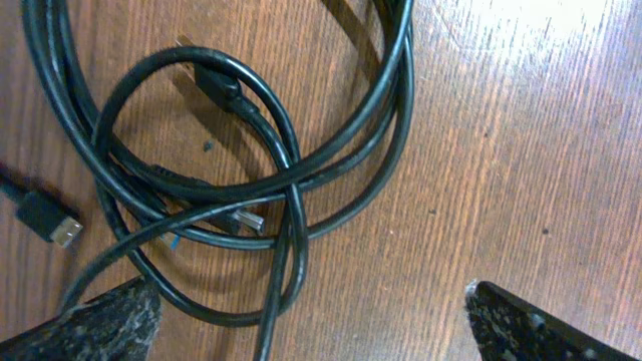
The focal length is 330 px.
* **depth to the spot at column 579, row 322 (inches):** 5.4
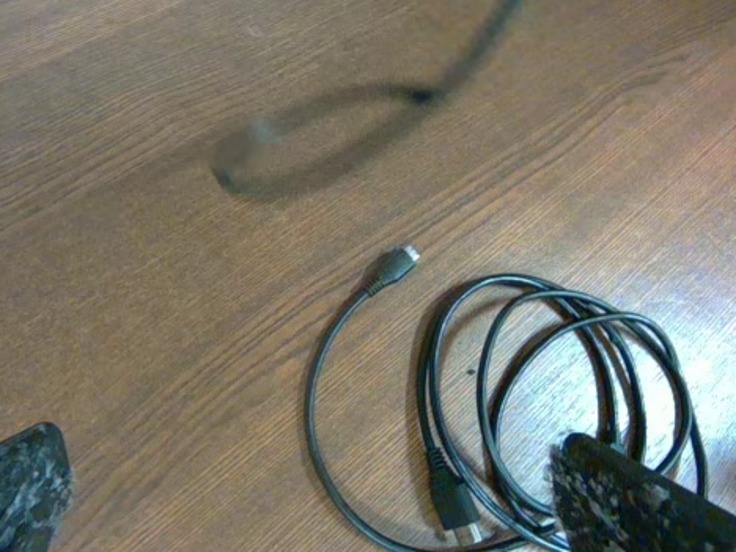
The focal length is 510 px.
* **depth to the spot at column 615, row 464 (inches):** 3.3
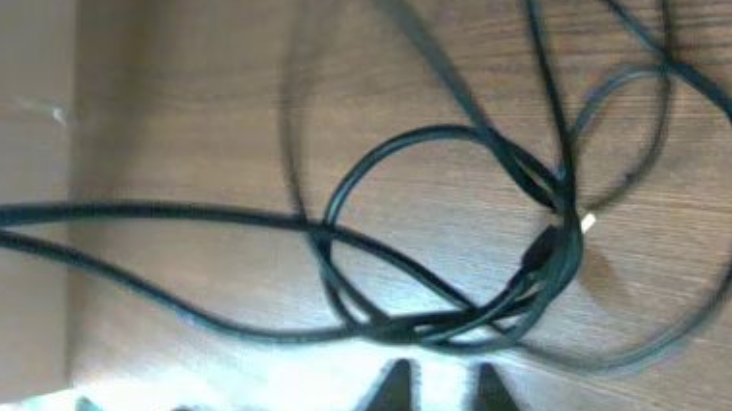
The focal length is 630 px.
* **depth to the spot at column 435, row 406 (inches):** 16.6
